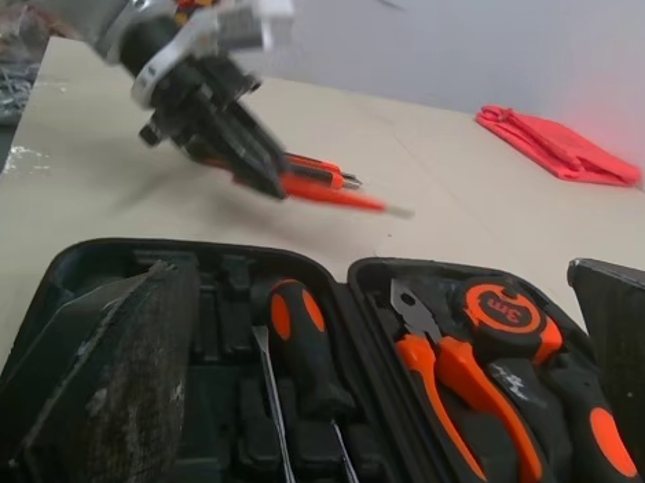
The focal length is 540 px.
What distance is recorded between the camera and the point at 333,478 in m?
0.213

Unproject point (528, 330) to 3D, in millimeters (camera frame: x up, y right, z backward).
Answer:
(-51, 117, -309)

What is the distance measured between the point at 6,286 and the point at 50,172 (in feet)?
0.398

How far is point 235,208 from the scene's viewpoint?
1.290 ft

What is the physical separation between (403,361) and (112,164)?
0.861 feet

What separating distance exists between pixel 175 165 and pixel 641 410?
392 mm

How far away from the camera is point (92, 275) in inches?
10.97

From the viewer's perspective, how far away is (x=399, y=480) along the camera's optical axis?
0.695 ft

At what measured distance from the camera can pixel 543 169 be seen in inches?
28.28

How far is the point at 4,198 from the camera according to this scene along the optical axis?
335 millimetres

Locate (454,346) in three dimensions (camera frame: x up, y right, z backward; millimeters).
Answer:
(-55, 69, -286)

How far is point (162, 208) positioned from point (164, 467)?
304mm

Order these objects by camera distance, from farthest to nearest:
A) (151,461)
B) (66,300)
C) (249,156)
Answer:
1. (249,156)
2. (66,300)
3. (151,461)

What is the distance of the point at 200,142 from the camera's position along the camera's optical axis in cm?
37.9

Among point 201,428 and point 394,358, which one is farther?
point 394,358

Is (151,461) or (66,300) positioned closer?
(151,461)

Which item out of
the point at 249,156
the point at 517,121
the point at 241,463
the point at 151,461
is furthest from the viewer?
the point at 517,121

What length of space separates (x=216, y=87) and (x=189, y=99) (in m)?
0.018

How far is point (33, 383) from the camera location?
6.1 cm

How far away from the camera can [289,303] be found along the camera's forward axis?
0.282 metres

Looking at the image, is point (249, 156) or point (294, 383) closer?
point (294, 383)

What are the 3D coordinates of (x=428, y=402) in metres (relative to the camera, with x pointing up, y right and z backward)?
(-0.072, 0.047, -0.246)

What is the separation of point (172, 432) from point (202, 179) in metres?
0.350
